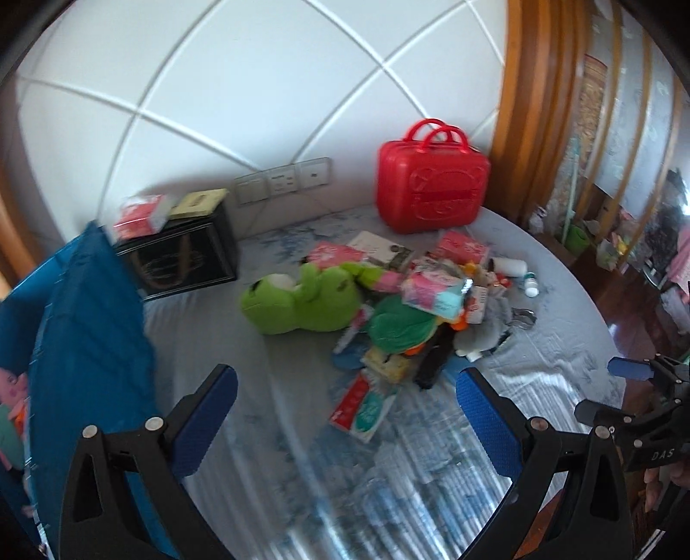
depth to the green frog plush at <302, 302>: 0.431 metres
nearest pick (the spot at <419, 434>, the black box at <181, 259>): the spot at <419, 434>
the red carry case at <431, 185> depth from viewpoint: 0.586 metres
the red-and-white packet at <362, 401> distance to camera: 0.397 metres
distance from camera to the spot at <412, 413>: 0.395 metres
